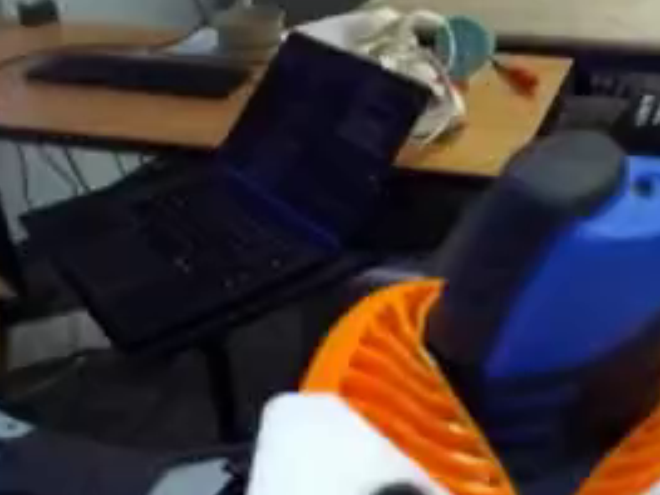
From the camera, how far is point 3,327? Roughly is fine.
I'd estimate 235cm.
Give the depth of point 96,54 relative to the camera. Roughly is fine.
I'd estimate 193cm.
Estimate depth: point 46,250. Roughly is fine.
About 105cm from the camera.
